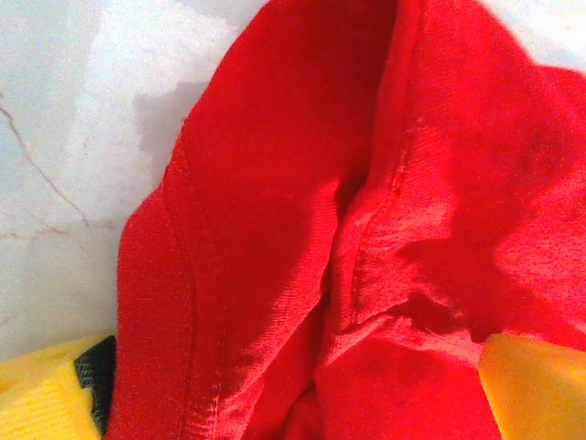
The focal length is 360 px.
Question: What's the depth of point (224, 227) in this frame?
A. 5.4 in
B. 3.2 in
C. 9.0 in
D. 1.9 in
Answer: B.

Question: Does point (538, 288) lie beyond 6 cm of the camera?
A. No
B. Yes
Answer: B.

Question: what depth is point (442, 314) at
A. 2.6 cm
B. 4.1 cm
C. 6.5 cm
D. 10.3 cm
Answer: D.

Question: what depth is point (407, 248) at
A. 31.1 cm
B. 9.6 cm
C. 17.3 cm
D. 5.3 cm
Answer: B.

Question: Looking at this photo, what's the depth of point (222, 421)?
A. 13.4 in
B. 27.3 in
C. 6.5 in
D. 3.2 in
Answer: D.

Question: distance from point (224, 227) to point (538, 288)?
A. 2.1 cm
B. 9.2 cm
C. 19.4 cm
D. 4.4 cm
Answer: B.

